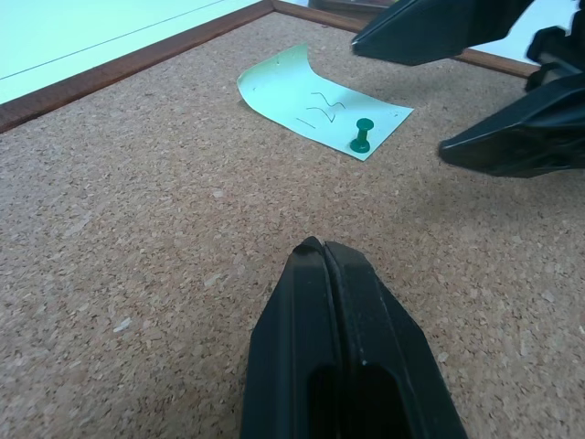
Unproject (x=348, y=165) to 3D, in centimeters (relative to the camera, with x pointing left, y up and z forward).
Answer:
(-2.2, 2.2, 14.4)

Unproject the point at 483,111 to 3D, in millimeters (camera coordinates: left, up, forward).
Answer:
(-95, 56, 179)

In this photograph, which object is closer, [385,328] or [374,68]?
[385,328]

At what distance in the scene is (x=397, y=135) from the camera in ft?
0.527

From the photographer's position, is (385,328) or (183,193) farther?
(183,193)

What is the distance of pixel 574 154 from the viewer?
0.094m

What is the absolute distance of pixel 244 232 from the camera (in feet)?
0.385

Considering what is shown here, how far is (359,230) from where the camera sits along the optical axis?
12.1 cm

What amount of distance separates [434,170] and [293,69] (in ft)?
0.320

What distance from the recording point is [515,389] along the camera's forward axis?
8.8 cm

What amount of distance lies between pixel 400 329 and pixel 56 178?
0.130 meters

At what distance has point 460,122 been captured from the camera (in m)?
0.171

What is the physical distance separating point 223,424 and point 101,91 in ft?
0.543

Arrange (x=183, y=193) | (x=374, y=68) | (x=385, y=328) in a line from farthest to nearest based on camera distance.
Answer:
(x=374, y=68) > (x=183, y=193) > (x=385, y=328)

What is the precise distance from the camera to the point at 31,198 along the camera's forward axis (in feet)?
0.403

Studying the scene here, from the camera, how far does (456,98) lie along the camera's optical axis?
0.187 metres

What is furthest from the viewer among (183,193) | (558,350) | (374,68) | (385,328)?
(374,68)

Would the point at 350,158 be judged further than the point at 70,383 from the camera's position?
Yes

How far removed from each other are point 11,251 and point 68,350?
4.2 centimetres

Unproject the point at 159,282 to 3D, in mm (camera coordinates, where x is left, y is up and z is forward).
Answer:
(39, -17, 103)

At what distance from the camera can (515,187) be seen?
0.460ft

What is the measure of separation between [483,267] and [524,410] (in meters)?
0.042

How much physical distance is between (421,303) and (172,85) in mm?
158
